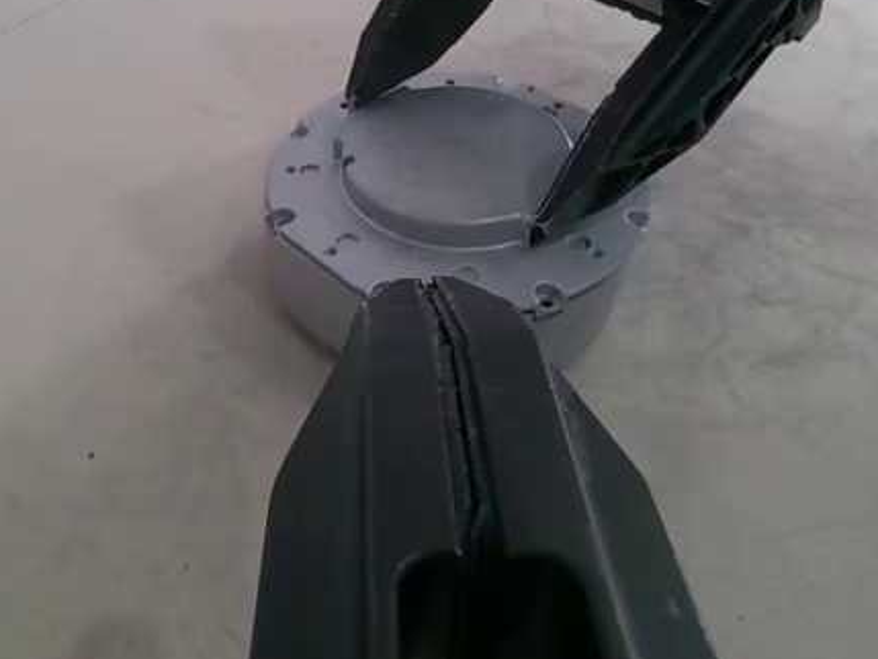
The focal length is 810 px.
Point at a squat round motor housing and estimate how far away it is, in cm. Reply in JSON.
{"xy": [418, 185], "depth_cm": 19.6}
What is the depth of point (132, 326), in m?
0.203
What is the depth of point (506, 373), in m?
0.070
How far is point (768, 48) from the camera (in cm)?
17.8
